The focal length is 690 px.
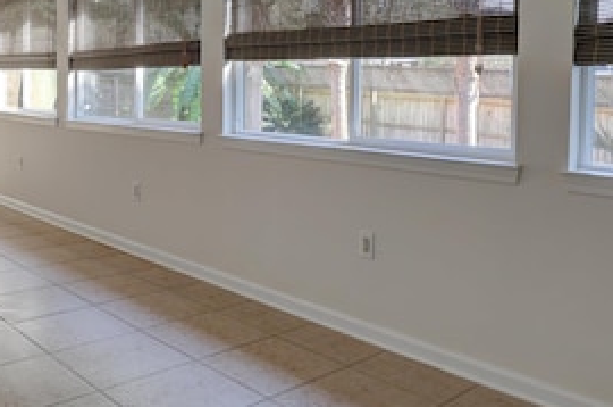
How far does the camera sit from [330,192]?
134 inches

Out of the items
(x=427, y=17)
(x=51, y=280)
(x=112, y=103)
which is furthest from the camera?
(x=112, y=103)

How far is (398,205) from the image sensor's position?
3.13 meters

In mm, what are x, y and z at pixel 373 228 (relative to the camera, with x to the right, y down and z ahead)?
(300, 101, 3245)

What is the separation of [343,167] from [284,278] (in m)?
0.74

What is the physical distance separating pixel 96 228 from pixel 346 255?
243cm

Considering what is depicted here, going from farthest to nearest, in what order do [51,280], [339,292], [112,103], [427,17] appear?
[112,103]
[51,280]
[339,292]
[427,17]

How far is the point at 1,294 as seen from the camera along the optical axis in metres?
3.83

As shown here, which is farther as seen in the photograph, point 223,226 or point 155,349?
point 223,226

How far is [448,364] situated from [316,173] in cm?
106

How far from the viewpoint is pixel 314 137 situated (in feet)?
11.8

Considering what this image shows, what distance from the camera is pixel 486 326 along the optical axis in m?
2.91

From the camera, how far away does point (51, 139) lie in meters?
5.54

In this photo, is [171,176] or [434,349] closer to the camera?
[434,349]

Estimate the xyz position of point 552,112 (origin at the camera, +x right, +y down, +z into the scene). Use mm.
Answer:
(913, -349, 2616)

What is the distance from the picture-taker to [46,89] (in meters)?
5.84

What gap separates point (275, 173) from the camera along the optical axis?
368 cm

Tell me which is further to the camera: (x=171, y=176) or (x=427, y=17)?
(x=171, y=176)

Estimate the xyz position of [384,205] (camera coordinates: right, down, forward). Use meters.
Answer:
(0.35, 0.00, 3.18)

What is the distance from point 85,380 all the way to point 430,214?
1.58 m

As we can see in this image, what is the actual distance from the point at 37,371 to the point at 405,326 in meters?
1.58

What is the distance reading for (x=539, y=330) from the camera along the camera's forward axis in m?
2.76

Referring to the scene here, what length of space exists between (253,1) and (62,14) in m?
2.30
